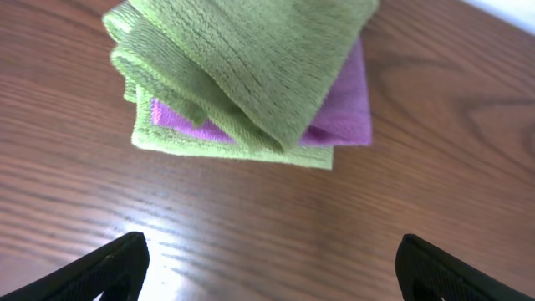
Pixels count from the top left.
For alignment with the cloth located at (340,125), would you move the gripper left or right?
right
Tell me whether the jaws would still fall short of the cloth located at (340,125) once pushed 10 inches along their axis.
No
